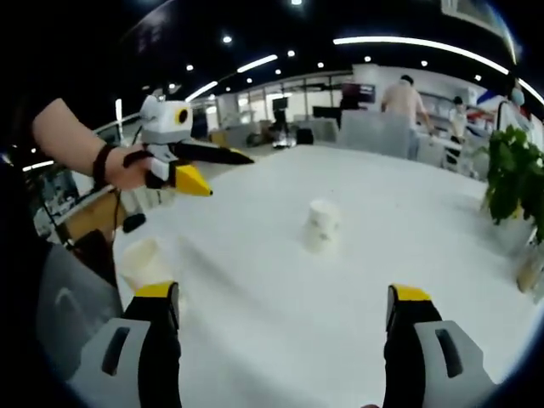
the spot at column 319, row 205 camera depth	29 cm
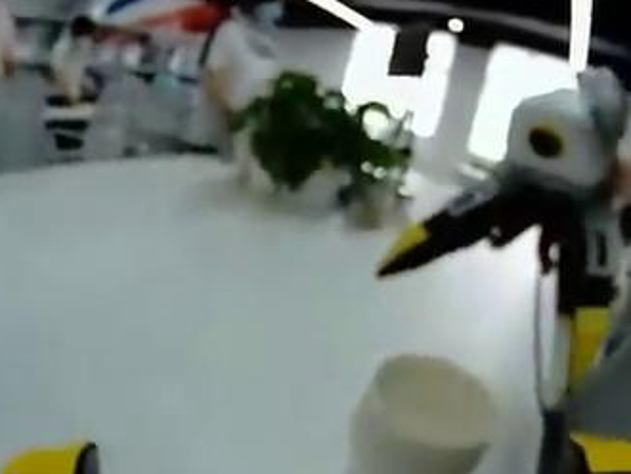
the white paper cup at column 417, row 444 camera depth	16 cm
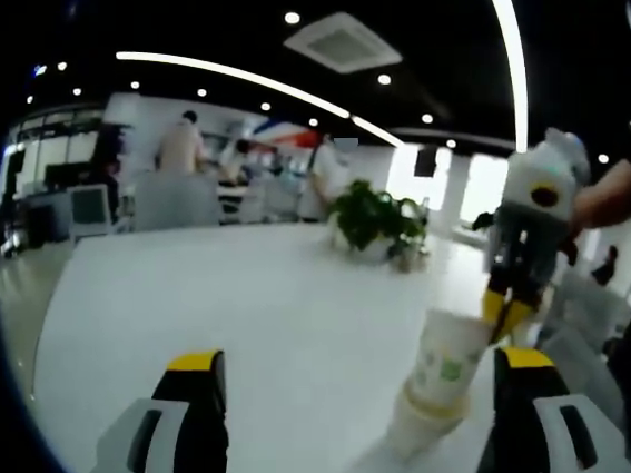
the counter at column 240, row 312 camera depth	45 cm
